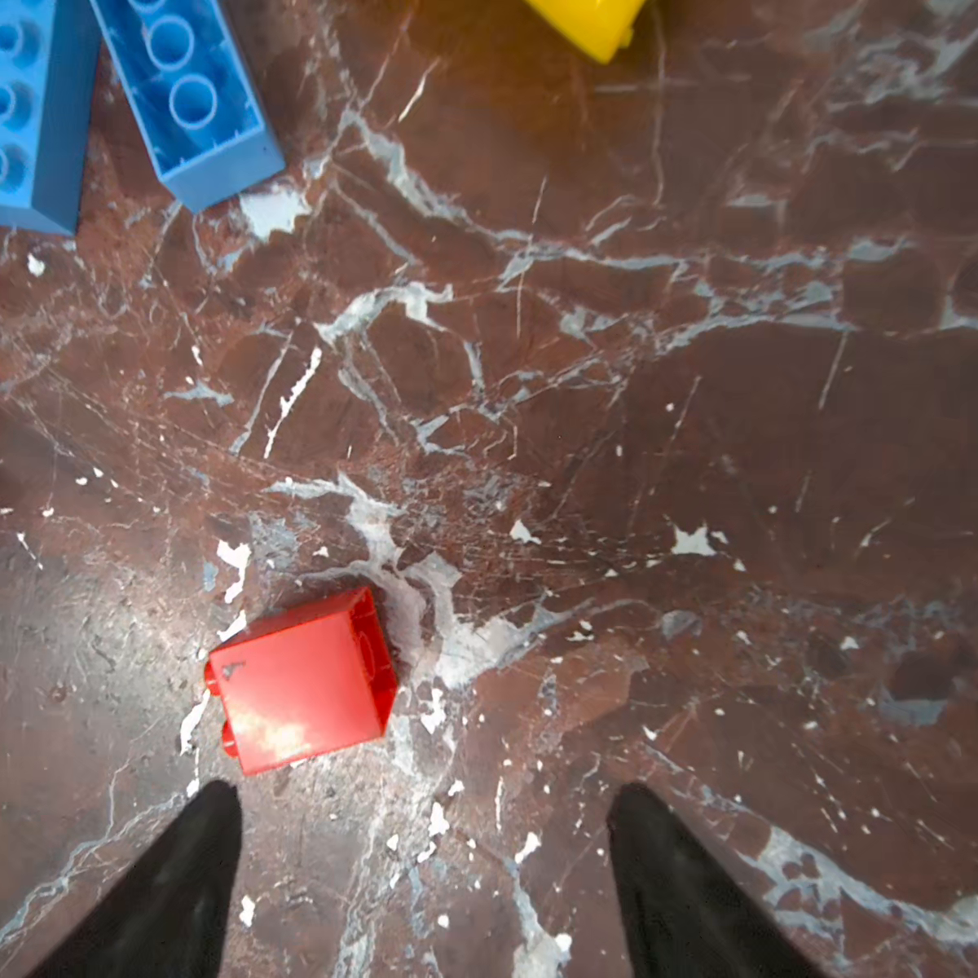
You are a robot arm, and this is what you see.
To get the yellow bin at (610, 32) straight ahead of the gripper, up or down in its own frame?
Up.
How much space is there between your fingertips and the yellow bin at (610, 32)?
About 161mm.
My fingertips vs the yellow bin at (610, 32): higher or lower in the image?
Lower.
